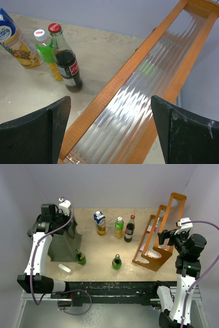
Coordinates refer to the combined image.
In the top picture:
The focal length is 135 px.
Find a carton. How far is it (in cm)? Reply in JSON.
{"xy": [17, 44], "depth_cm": 44.7}
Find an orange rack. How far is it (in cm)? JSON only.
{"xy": [143, 85], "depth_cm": 24.5}
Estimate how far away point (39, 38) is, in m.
0.371
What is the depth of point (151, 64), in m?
0.267
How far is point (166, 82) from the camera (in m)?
0.251
